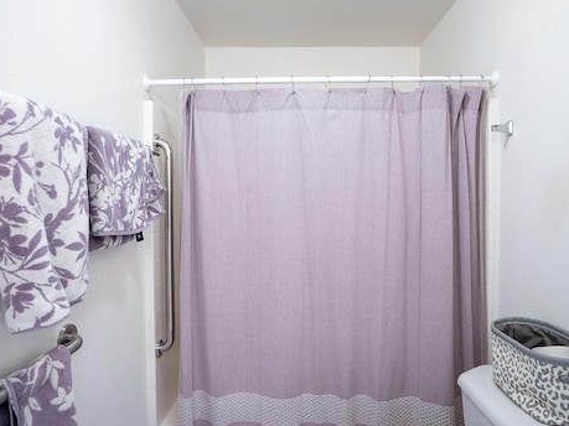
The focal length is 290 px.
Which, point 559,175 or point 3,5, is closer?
point 3,5

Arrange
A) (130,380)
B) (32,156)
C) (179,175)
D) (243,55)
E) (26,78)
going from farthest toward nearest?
(243,55) → (179,175) → (130,380) → (26,78) → (32,156)

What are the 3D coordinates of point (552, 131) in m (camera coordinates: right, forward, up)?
(0.87, 0.94, 0.27)

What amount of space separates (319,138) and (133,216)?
0.78m

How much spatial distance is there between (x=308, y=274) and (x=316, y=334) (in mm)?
270

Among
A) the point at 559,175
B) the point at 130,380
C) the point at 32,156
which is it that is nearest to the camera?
the point at 32,156

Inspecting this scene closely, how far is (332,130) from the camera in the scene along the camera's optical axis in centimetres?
124

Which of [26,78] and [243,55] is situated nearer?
[26,78]

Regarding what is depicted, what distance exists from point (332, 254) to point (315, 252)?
8cm

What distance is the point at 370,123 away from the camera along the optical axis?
48.9 inches

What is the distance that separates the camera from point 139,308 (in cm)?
125

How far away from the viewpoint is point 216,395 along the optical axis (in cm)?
133

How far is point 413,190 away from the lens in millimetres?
1250

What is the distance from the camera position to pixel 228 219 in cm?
127

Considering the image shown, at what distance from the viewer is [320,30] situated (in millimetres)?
1773

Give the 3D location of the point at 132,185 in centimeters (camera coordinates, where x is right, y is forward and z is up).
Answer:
(-48, 92, 9)

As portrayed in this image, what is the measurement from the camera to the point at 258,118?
4.07 ft

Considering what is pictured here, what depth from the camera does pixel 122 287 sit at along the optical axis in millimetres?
1108

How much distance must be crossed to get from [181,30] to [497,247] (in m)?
1.92

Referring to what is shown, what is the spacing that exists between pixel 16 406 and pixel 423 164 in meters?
1.42

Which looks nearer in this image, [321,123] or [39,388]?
[39,388]

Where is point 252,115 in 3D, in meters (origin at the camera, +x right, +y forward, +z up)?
(-0.14, 1.24, 0.42)

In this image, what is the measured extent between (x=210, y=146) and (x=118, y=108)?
0.36m
